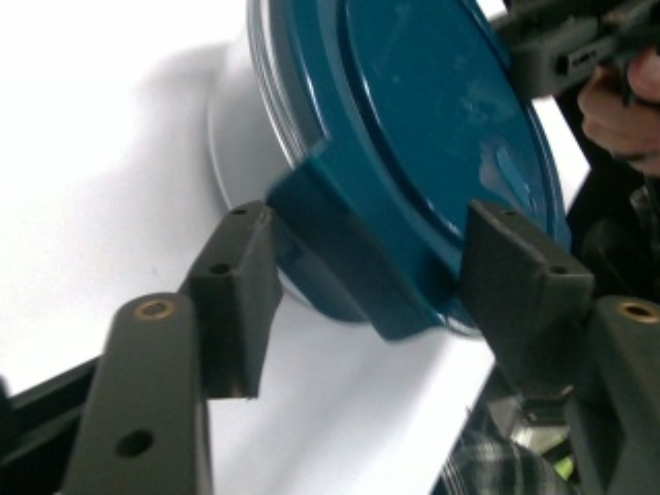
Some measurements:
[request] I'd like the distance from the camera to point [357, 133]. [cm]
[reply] 10.4 cm
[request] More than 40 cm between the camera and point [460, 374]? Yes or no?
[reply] No
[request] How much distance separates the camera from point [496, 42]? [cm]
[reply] 18.5 cm
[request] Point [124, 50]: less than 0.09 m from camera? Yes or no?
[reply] No
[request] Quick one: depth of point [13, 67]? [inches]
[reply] 4.8 in
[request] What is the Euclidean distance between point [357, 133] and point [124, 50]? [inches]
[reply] 3.7 in
